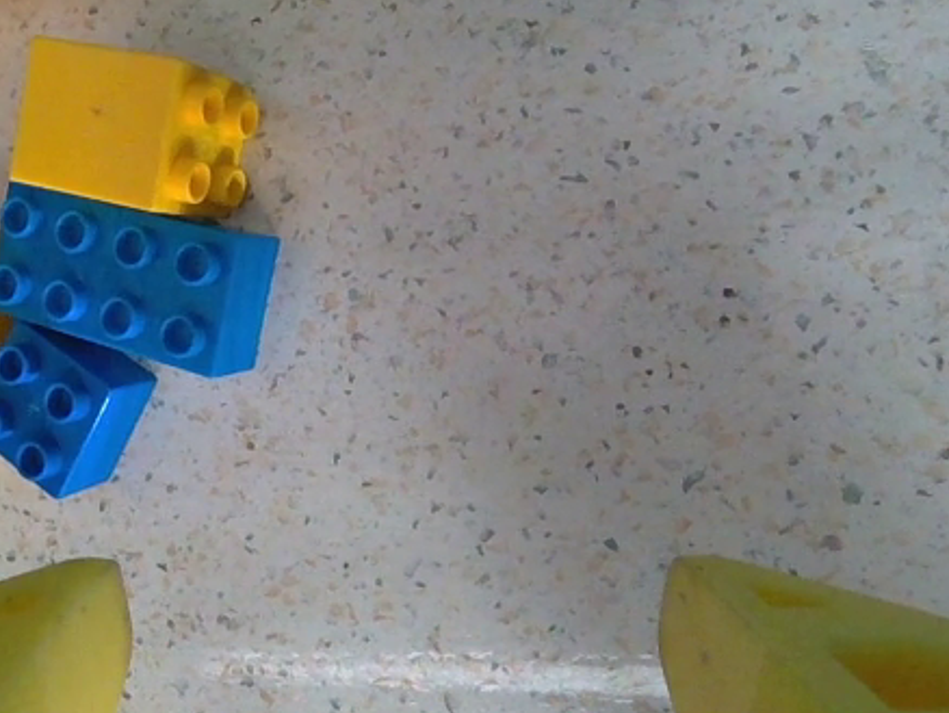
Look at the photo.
- If the image centre were the origin and the x-axis pointed left, would the yellow brick at column 144, row 131's x value be positive or negative?
= positive
- Does the left half of the photo contain more or less of the yellow brick at column 144, row 131 than the right half?
= more
- If objects were handed over in order from the top of the image to the bottom, which of the yellow brick at column 144, row 131 or the long blue brick at column 167, row 289 would be handed over first?
= the yellow brick
- Suppose the left side of the image were blacked out. Would the long blue brick at column 167, row 289 be hidden?
= yes
